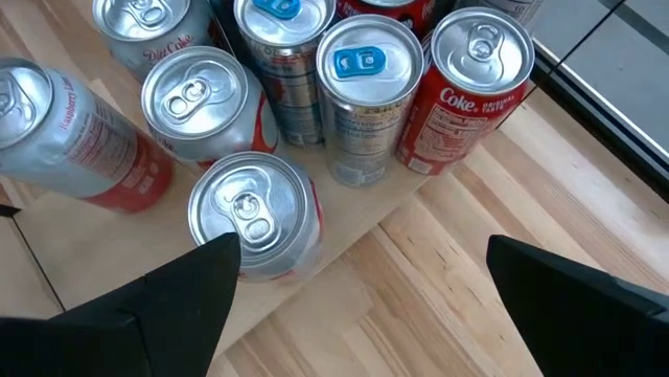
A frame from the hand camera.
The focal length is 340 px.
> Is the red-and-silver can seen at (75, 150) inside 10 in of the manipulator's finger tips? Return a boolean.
true
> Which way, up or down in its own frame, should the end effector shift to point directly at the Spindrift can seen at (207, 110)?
up
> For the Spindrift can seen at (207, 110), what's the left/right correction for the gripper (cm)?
left by 7.8 cm
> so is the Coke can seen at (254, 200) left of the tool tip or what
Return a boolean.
true
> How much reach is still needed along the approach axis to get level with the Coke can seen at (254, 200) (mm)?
48 mm
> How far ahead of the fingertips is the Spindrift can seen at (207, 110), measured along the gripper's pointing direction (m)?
0.077 m
